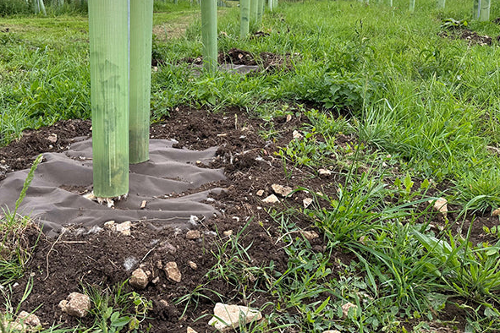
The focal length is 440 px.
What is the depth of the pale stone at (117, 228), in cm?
150.8
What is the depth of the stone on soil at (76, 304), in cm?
120.9
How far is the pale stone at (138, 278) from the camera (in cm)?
127.5
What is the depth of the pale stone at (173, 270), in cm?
131.6
